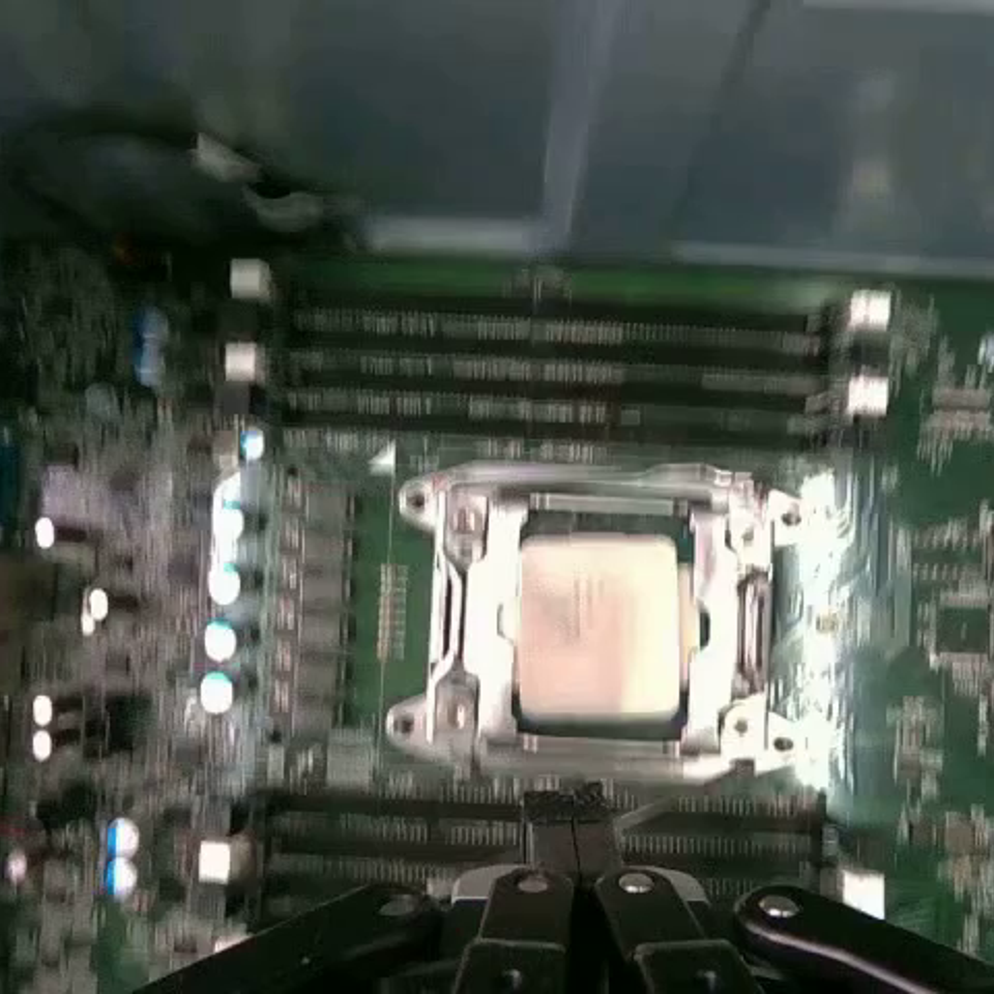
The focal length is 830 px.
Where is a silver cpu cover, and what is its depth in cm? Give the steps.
Location: (601, 636)
Edges: (430, 620), (768, 624)
Span in the image = √((768 - 430)² + (624 - 620)²) = 338 px
Physical span ≈ 8.2 cm
Depth = focal length × physical span / span in the image = 830 × 8.2 / 338 = 20.1 cm
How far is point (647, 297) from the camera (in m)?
0.21
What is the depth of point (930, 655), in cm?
20.6
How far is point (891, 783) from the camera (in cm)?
20.4
